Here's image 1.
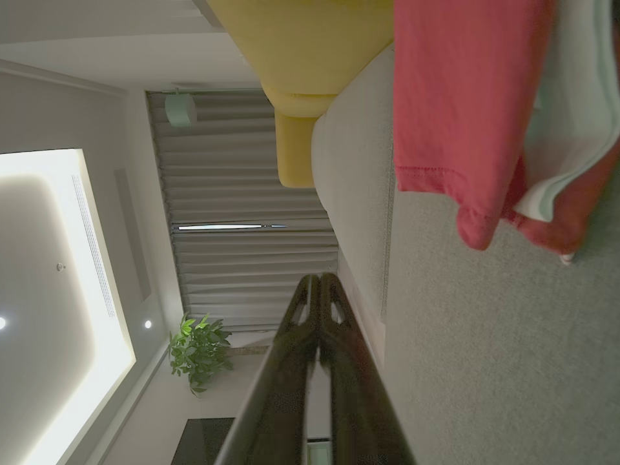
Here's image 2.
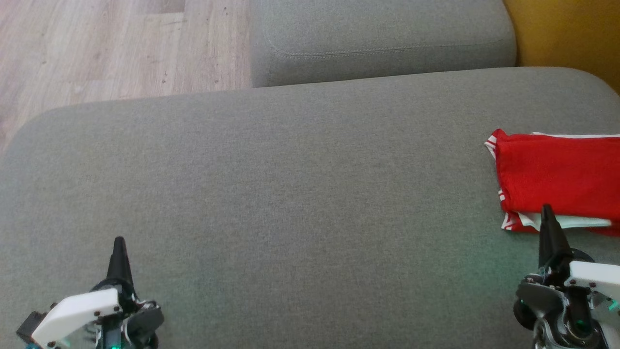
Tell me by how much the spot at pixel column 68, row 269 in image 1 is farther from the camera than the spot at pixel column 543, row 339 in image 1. 2.61 m
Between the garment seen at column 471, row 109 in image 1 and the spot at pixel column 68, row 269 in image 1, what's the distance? 3.42 m
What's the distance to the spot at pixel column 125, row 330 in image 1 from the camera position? 3.25 m
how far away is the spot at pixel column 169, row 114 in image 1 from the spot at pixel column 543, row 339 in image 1 3.31 m
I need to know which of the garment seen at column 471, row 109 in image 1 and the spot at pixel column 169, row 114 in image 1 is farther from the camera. The spot at pixel column 169, row 114 in image 1
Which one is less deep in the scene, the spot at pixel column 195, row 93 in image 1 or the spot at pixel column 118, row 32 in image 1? The spot at pixel column 118, row 32 in image 1
